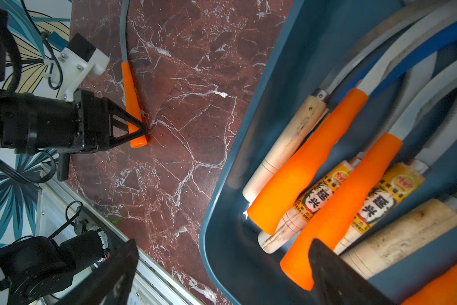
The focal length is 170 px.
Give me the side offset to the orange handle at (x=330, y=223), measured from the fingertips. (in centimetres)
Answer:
9.5 cm right.
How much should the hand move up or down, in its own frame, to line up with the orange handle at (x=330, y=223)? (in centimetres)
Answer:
3.3 cm down.
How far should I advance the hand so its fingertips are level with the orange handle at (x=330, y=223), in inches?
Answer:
1.8 in.
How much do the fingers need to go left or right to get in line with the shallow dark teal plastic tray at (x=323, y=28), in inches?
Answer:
3.9 in right.
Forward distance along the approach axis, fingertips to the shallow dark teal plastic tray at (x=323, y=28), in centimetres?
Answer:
14.0 cm.
